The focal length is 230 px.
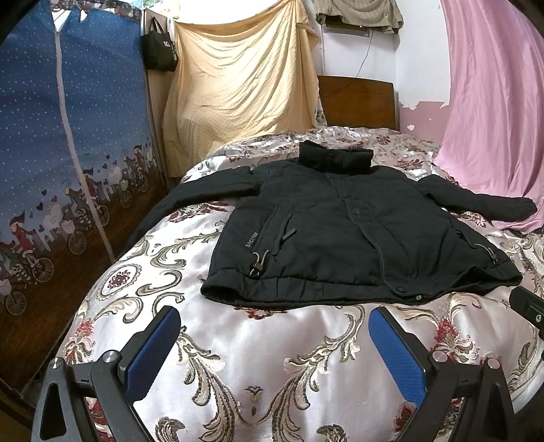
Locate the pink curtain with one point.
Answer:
[506,98]

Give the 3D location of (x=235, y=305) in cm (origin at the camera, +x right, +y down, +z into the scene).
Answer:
(-3.8, 8.6, 22.0)

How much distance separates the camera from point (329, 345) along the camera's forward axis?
0.170 meters

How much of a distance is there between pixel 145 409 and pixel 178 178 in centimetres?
163.3

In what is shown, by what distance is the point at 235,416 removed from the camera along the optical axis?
4.51 inches

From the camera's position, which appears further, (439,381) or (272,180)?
(272,180)

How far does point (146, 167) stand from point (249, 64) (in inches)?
42.76

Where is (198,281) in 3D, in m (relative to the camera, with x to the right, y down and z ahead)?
(-0.092, 0.074, 0.266)

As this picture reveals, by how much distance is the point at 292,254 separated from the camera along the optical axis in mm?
289

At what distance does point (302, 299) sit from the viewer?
22.4cm

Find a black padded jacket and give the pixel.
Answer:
(337, 227)

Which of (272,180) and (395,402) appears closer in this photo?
(395,402)

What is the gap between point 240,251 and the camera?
0.301 m

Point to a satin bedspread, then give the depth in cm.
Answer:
[264,385], 13.6 cm

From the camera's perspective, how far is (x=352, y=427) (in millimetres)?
107

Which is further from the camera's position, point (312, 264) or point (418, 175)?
point (418, 175)

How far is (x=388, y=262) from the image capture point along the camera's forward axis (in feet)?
0.940

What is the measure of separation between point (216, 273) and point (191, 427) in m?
0.168

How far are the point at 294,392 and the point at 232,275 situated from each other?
0.470 ft

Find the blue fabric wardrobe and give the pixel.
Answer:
(58, 153)

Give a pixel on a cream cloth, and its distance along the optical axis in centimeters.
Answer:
[238, 76], 144.0 centimeters

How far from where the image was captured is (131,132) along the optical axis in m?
0.964

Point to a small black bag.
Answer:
[160, 46]
